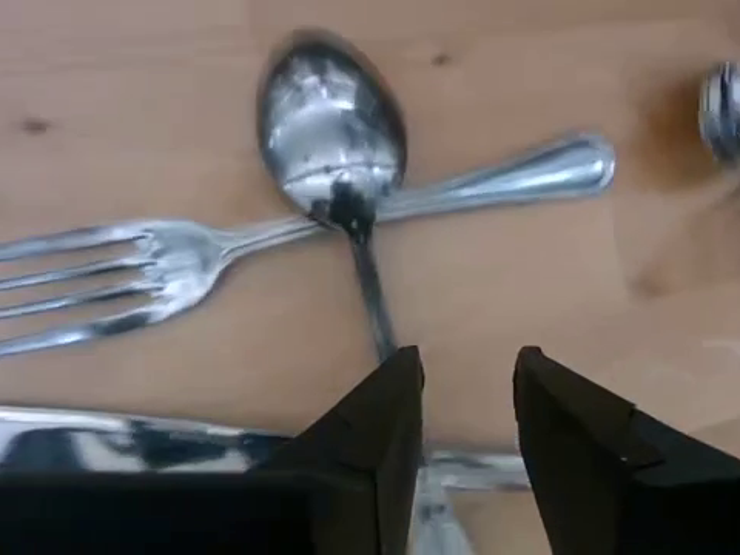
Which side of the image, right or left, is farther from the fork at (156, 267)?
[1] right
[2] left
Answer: 1
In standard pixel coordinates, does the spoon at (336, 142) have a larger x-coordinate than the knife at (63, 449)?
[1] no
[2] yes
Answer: 2
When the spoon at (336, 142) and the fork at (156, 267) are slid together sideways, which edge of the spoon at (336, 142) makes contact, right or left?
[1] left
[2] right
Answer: 1
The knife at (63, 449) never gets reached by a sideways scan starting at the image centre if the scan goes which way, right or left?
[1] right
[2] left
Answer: 1
